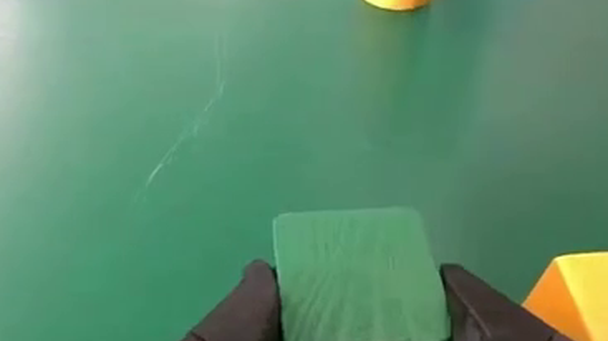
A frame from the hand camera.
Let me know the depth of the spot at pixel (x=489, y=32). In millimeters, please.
193 mm.
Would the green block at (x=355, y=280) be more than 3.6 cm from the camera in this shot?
Yes
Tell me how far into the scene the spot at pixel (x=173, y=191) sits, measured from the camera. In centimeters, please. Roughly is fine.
14 cm, roughly.
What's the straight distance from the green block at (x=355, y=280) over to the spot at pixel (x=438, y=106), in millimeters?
Somewhere around 91 mm.
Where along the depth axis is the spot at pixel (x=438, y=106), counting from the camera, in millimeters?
166 mm from the camera.
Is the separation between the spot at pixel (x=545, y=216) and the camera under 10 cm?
No
